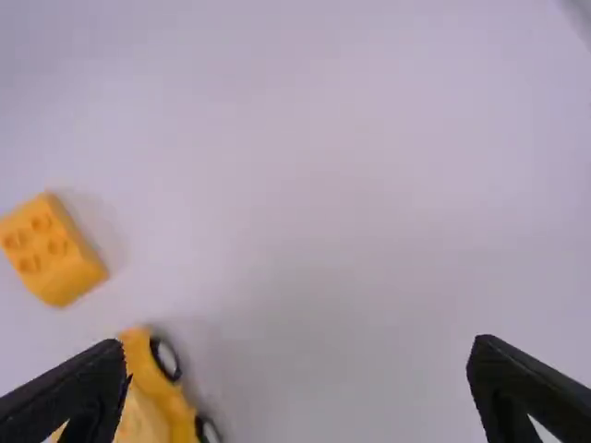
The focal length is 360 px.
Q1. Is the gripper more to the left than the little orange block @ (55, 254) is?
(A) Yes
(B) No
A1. B

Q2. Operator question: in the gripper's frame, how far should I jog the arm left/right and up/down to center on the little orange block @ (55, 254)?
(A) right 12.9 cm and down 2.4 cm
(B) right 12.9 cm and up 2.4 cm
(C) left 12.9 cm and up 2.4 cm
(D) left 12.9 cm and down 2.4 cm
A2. D

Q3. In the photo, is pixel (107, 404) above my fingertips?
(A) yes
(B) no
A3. B

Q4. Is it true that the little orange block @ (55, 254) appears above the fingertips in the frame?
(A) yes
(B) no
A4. A

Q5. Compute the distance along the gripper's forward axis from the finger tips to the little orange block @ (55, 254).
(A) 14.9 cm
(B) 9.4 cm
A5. B

